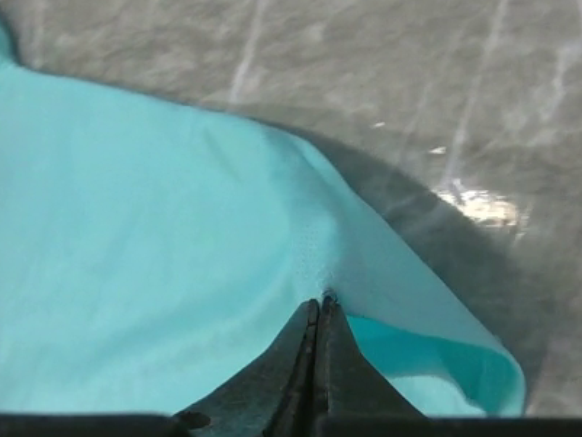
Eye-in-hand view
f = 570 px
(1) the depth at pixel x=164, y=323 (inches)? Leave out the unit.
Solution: 11.9
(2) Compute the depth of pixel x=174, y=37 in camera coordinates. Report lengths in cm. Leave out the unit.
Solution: 30.4
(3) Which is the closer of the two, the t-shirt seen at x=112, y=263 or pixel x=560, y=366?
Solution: pixel x=560, y=366
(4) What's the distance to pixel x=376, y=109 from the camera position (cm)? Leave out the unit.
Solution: 22.9
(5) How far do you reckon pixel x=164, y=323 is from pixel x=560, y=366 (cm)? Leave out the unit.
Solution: 19.7
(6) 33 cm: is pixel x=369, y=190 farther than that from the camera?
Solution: no
